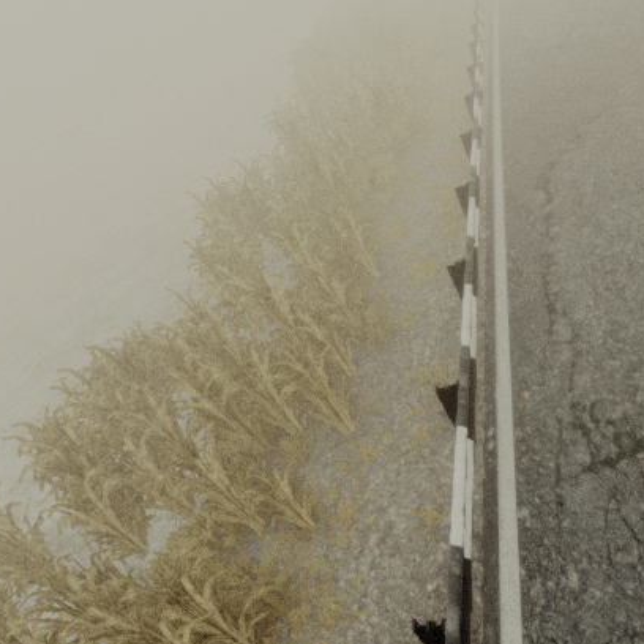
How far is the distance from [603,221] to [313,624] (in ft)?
19.6

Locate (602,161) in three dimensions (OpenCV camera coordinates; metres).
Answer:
(4.48, -2.58, 7.69)

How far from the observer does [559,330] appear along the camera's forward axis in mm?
5868

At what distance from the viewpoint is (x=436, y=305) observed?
24.7 ft

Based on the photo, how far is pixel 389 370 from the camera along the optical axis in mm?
7049

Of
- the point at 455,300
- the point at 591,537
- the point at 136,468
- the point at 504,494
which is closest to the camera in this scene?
the point at 591,537

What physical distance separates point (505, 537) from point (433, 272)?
4.31 m

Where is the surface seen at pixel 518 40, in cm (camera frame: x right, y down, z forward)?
(580, -833, 1386)

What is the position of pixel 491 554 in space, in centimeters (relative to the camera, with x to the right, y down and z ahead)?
(150, 200, 467)

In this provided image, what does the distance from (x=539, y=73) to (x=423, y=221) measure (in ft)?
18.3

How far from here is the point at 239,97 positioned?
1293 inches

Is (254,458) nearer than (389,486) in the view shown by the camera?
No

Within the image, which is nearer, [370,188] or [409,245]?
[409,245]

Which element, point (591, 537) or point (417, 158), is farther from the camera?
point (417, 158)

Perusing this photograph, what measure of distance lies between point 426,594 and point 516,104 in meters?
10.0

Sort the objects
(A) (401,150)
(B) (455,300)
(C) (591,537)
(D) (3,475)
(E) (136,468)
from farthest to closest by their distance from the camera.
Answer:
(A) (401,150)
(D) (3,475)
(B) (455,300)
(E) (136,468)
(C) (591,537)

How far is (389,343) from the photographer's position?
7.44m

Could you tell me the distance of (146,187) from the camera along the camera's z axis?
2527cm

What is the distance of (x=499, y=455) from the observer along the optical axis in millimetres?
5221

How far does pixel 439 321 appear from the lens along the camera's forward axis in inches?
286

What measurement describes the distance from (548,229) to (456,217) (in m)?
1.98
